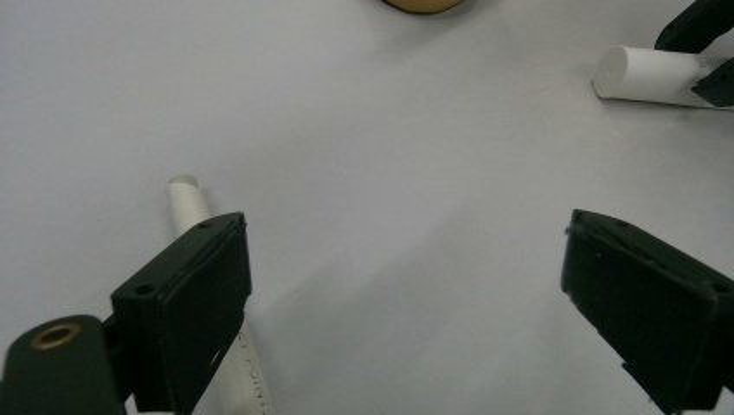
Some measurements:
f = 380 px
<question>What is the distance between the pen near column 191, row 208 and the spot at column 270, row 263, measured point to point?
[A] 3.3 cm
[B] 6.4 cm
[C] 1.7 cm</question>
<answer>A</answer>
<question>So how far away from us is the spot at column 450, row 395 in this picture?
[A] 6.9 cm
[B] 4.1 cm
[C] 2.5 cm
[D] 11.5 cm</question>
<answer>D</answer>
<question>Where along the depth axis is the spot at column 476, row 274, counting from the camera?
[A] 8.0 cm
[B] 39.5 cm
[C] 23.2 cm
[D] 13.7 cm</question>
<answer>D</answer>
